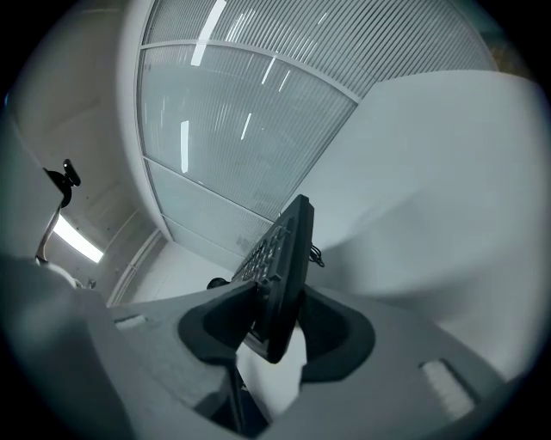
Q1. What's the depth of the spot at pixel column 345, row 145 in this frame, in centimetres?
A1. Roughly 43.0 centimetres

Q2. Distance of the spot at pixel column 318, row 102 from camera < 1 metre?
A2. Yep

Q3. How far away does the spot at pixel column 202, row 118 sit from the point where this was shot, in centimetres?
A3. Roughly 67.8 centimetres

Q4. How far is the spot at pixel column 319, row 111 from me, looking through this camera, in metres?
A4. Roughly 0.545 metres

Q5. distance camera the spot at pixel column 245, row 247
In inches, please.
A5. Roughly 67.6 inches

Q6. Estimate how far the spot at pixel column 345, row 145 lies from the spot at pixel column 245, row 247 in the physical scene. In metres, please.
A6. Roughly 1.599 metres

